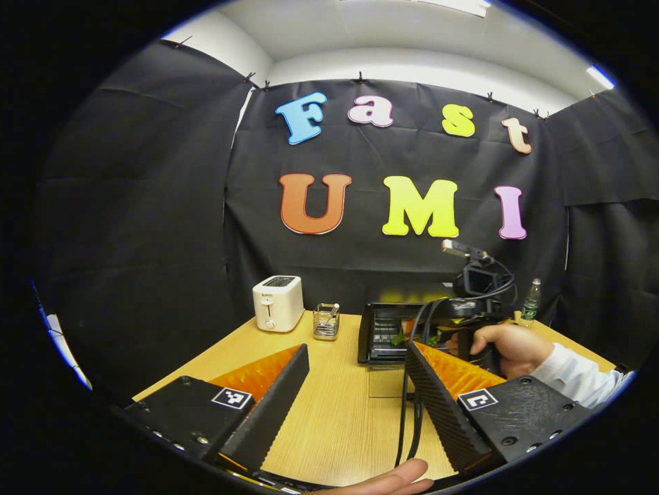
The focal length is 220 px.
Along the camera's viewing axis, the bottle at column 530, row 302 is 44.5 cm out.
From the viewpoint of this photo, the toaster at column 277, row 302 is 60.2 cm away.
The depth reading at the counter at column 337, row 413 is 28.5 cm.
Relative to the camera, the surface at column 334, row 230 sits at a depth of 86.3 cm.
